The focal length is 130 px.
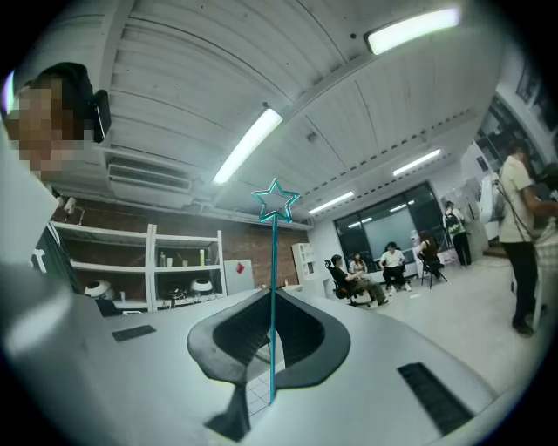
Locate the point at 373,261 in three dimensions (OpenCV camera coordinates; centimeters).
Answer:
(296.7, 121.3, 350.0)

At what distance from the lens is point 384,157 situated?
1971 mm

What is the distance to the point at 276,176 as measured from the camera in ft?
7.643

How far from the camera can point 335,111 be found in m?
1.245

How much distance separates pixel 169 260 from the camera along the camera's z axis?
1342mm

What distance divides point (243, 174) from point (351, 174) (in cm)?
212.8

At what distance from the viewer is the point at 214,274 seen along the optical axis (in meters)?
2.002

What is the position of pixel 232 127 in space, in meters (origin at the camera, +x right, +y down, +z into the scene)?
(-0.538, -1.112, 1.283)

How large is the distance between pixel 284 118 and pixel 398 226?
4.245 m

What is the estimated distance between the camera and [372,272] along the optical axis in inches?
136.16

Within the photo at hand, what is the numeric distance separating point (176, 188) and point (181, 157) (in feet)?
1.502

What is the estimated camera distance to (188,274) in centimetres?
181.9

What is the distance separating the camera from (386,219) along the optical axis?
3.421 metres

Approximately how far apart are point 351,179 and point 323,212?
2258 mm

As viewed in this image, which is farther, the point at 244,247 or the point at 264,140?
the point at 244,247

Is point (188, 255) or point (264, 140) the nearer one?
point (264, 140)

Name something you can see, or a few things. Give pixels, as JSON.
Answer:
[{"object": "star stick", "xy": [272, 287]}]
